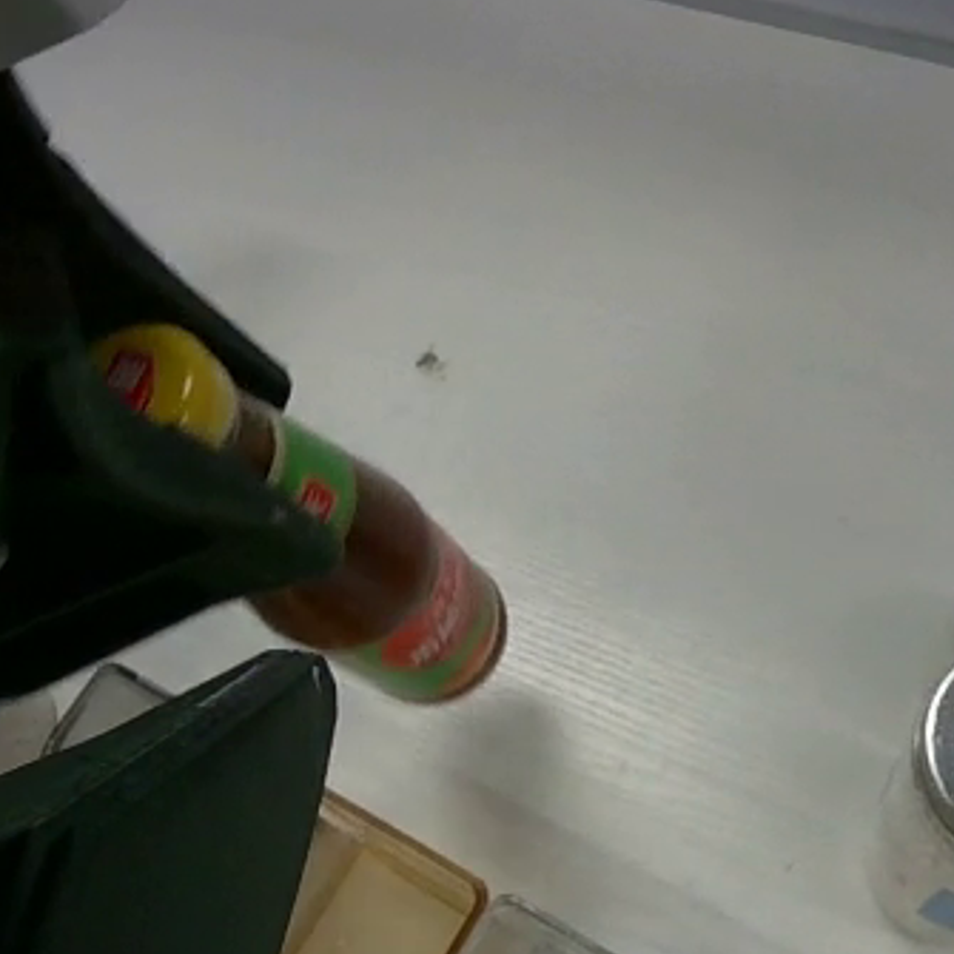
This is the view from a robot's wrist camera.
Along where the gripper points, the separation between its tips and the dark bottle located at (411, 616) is 105 mm.
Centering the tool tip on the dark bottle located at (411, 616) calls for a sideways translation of 67 mm left.
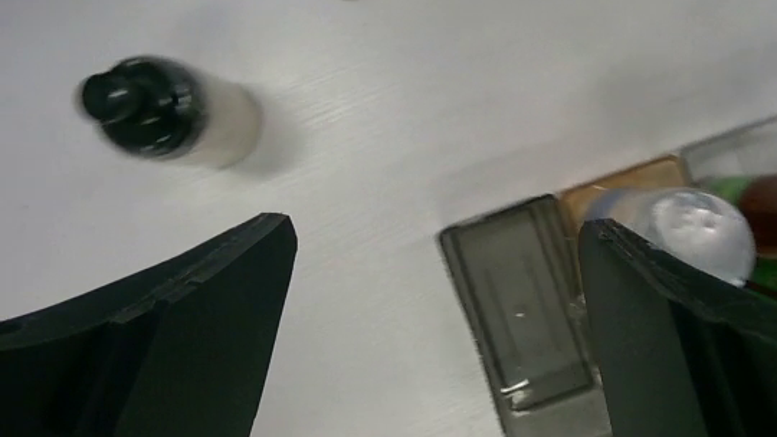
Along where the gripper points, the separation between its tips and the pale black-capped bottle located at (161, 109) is 129 mm.
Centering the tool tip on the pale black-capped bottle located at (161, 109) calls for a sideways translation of 152 mm left.
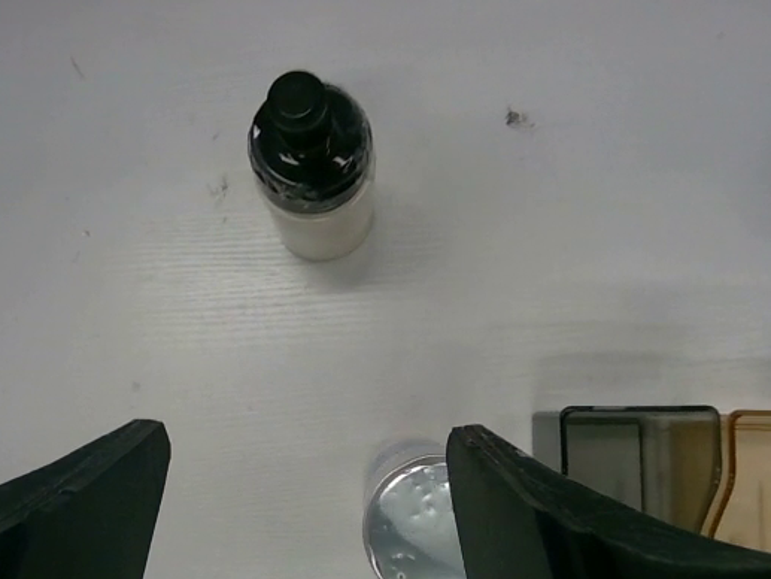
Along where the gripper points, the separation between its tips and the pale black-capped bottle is 148 mm.
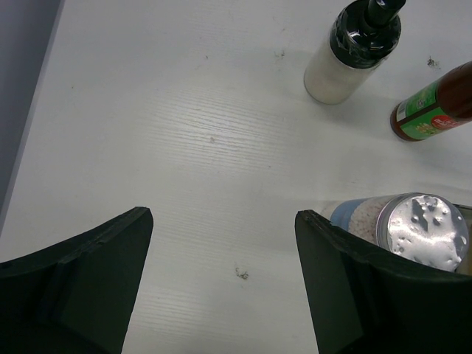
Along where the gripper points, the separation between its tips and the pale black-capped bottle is 169 mm.
